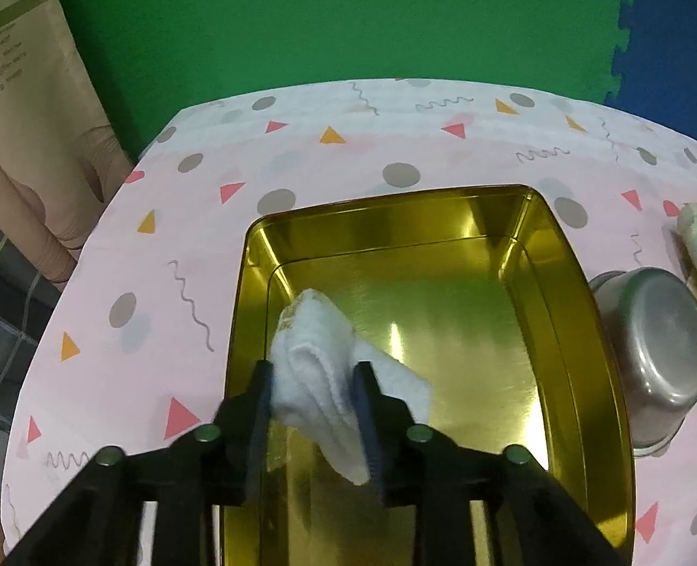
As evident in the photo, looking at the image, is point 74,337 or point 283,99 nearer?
point 74,337

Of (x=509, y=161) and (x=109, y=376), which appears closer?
(x=109, y=376)

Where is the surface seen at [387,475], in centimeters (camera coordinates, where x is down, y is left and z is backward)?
(4.6, -1.0, -6.9)

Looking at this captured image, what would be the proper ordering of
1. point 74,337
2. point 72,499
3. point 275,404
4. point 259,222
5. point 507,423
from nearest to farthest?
1. point 72,499
2. point 275,404
3. point 507,423
4. point 259,222
5. point 74,337

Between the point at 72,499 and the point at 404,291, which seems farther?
the point at 404,291

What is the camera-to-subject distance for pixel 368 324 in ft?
0.637

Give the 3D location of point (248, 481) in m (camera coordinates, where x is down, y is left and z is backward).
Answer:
(0.048, 0.023, -0.067)

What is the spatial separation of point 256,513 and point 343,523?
0.044 meters

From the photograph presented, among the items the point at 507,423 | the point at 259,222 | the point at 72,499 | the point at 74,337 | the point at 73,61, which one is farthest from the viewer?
the point at 73,61

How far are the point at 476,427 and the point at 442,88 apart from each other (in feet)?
1.159

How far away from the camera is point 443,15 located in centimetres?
28.0

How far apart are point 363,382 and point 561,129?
344 mm

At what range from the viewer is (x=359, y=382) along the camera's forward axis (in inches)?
4.20

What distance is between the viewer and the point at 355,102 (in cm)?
33.0

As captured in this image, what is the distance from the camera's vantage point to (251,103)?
0.370 metres

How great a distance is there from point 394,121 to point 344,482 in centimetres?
30.9

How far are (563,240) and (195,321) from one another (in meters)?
0.235

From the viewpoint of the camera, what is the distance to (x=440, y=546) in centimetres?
4.5

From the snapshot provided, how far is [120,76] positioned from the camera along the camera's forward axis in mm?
368

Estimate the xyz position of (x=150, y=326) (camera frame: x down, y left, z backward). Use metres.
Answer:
(0.033, 0.144, -0.211)

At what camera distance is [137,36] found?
31.3 cm

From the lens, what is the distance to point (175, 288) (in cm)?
22.6

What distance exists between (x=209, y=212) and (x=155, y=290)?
0.084 m
